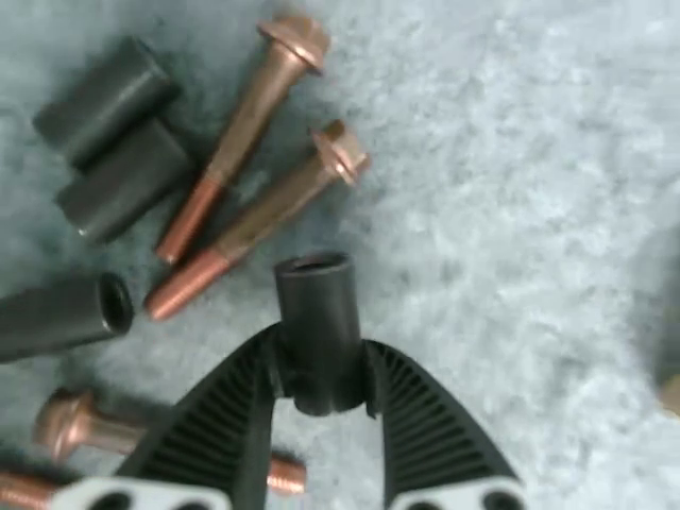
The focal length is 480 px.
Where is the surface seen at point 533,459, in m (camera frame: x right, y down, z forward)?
(0.054, 0.061, 0.144)

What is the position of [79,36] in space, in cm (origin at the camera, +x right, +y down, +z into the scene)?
(-7.4, -6.0, 13.0)

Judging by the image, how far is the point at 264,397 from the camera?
9.9 cm

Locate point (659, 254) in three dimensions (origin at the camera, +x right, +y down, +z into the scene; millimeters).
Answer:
(90, 0, 141)

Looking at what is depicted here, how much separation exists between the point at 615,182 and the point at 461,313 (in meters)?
0.058

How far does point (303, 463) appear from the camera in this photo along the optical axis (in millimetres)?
142

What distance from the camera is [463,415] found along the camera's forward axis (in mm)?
91

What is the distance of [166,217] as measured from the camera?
13.6cm

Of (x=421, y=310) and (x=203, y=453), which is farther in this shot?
(x=421, y=310)

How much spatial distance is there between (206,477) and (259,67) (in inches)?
3.82

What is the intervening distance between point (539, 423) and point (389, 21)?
0.124 metres

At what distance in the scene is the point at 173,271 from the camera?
5.31 inches

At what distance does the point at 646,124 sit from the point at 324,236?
0.098m

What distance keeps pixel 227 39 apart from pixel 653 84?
0.121 metres

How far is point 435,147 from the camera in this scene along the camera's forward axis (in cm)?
13.6

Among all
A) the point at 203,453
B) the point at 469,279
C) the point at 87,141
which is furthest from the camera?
the point at 469,279

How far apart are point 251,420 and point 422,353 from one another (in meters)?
0.065

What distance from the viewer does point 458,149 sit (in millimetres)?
137

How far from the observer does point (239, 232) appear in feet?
0.413

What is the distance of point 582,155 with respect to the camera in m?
0.138

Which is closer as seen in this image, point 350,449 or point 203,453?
point 203,453

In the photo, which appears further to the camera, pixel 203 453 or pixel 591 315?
pixel 591 315

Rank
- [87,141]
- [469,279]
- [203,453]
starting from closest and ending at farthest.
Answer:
[203,453] < [87,141] < [469,279]
